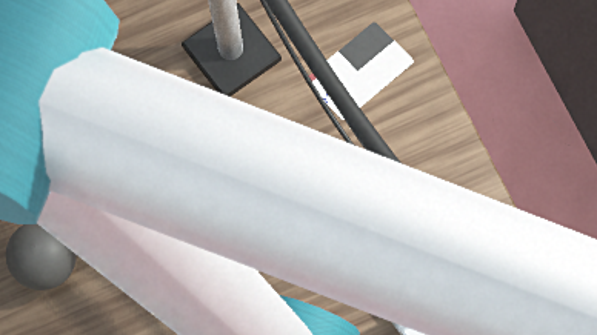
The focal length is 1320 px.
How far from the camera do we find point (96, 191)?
1.664 ft

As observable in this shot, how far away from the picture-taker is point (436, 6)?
2.018 meters

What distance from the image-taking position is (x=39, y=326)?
3.804 ft

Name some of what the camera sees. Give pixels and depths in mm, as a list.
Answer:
- card [366,65]: 1225 mm
- ball [39,258]: 1116 mm

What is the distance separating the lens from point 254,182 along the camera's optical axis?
50.4 centimetres

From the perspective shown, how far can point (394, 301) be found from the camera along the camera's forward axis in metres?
0.519

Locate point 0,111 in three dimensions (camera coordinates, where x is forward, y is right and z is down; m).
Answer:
(0.484, -0.110, -0.021)

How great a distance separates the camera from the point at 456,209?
52.0 centimetres

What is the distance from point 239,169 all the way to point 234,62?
718 mm

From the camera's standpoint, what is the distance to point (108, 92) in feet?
1.642

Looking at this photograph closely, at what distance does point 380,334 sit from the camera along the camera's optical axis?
115.1cm

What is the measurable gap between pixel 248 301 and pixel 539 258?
285mm

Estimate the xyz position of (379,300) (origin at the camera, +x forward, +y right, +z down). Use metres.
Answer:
(0.519, 0.031, 0.052)
